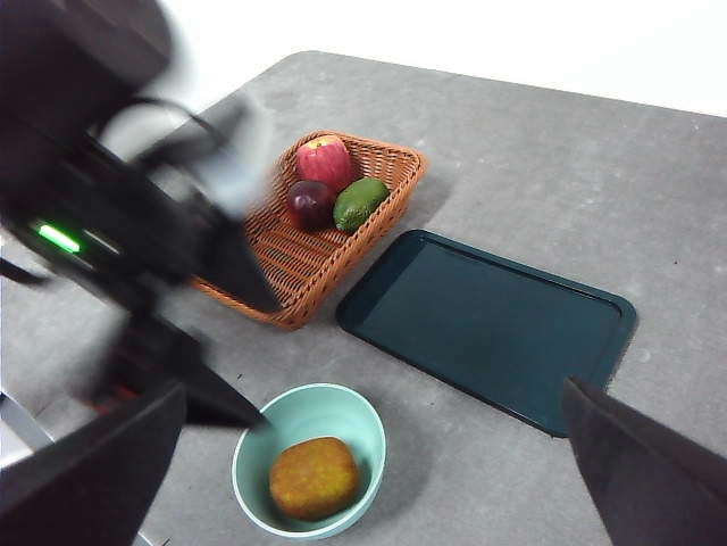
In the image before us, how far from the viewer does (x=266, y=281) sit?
0.292 m

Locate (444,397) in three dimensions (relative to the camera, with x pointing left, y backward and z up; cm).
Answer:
(-6.6, -46.7, -11.5)

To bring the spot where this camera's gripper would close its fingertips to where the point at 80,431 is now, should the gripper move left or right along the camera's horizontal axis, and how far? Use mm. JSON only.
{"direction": "left", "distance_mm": 55}

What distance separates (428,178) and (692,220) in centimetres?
31.1

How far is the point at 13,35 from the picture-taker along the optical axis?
173 mm

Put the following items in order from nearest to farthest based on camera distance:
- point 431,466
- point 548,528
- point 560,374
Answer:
point 548,528
point 431,466
point 560,374

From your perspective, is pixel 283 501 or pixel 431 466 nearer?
pixel 283 501

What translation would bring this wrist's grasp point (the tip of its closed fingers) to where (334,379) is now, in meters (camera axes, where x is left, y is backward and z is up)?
(0.038, -0.378, -0.076)

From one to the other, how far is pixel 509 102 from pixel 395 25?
0.263 metres

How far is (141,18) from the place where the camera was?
7.59 inches

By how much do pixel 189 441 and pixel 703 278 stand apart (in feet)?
1.712

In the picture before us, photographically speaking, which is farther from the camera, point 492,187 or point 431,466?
point 492,187

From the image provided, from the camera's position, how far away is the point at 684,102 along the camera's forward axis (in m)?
0.702

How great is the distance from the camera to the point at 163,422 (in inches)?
4.39

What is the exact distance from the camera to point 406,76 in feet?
2.951

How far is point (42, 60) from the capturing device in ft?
0.589

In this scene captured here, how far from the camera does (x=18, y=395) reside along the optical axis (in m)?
0.551

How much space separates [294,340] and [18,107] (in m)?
0.380

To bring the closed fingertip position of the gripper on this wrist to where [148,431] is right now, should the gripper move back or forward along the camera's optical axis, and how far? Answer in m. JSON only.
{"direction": "back", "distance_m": 0.018}

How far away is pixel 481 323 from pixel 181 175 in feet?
1.119

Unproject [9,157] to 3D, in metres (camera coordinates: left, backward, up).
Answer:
(0.140, -0.198, 0.044)

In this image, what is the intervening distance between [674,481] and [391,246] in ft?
1.739

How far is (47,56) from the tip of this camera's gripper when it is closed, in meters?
0.165

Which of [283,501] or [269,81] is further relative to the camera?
[269,81]

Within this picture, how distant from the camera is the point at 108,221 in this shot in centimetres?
22.9

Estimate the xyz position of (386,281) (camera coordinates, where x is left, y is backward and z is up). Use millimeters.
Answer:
(-16, -572, -11)

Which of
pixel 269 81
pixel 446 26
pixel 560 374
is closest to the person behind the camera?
pixel 560 374
